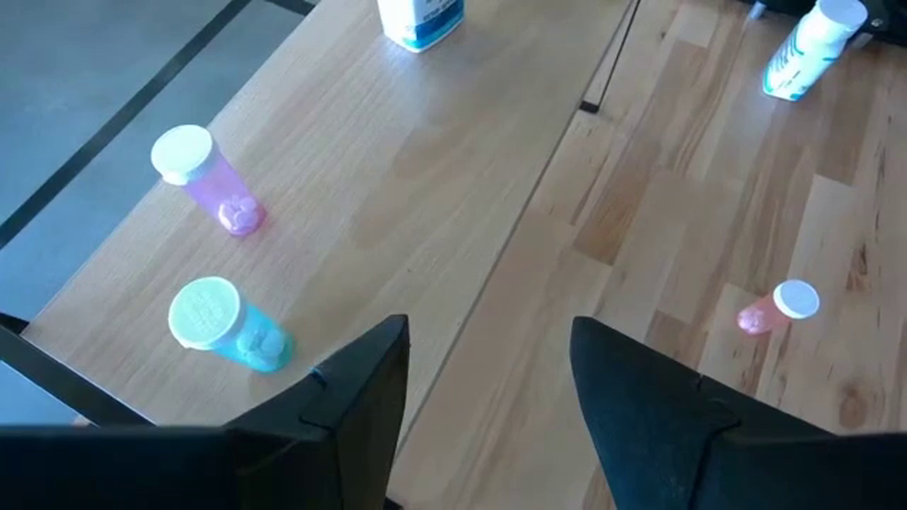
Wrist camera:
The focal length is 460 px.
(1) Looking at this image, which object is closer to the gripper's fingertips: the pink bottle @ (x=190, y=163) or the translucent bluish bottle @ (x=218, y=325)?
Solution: the translucent bluish bottle
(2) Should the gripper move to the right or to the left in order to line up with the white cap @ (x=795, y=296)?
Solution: right
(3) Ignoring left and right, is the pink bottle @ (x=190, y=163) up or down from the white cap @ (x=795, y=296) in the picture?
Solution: up
